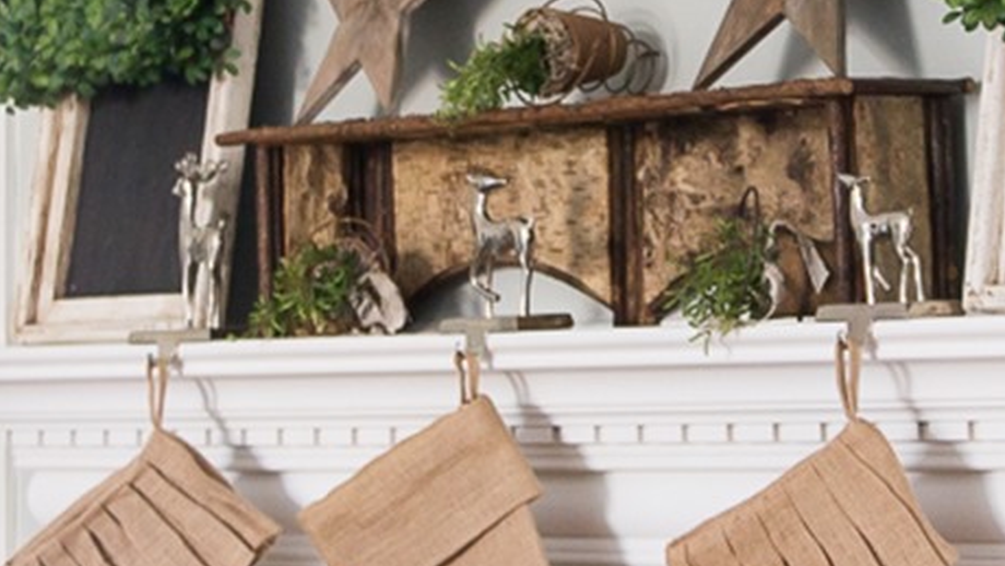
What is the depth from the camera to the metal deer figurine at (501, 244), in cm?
237.3
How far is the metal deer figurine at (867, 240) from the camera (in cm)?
217.0
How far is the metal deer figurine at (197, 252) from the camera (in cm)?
261.3
